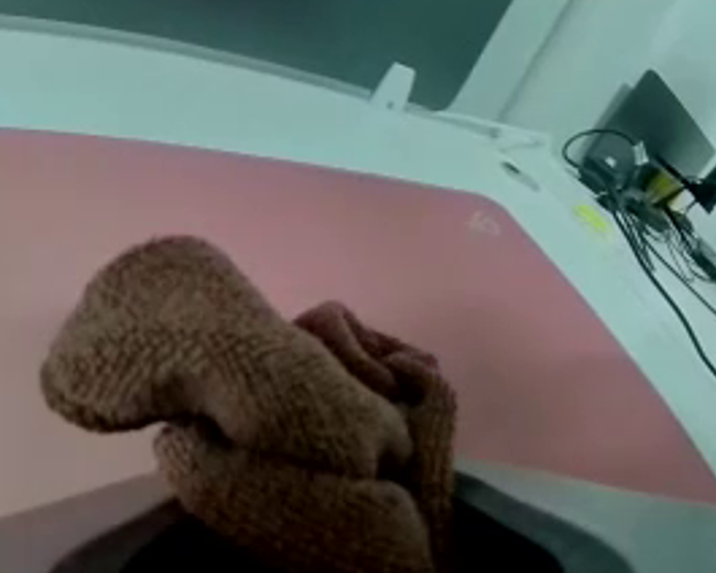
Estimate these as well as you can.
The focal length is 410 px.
Question: From this vantage point, how far off is the cloth near (258, 401) in centimeters?
Answer: 6.4

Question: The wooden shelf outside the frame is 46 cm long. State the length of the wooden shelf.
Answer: The wooden shelf is 46 cm long.

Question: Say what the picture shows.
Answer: A bunched brown knit cloth is in front of the camera above a pink mat on a white table, with dark cables and electronics off to the right.

Question: How far back from the lens is the spot at (533, 420) in centimeters?
Answer: 19.9

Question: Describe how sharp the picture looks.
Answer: The picture is somewhat soft and blurry.

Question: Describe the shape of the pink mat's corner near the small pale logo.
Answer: The corner is rounded.

Question: Which is closer to the camera if you compare the spot at (644, 317) and the spot at (582, 204)?
Answer: spot at (644, 317)

